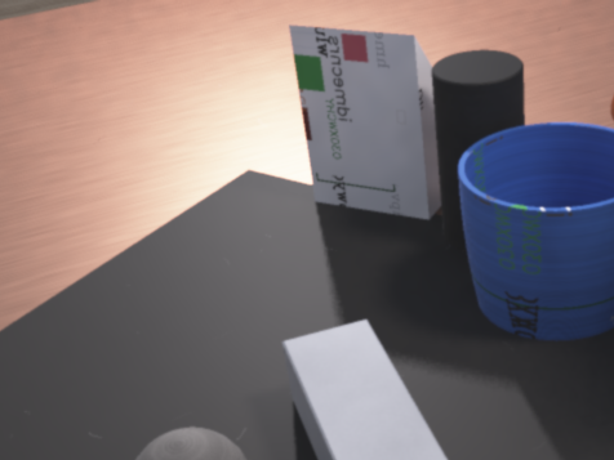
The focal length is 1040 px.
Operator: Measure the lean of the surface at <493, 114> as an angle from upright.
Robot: 0 degrees
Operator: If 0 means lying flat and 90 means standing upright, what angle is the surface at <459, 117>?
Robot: 90 degrees
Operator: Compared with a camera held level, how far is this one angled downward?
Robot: 29 degrees
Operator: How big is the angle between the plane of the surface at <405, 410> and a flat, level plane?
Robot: 0 degrees
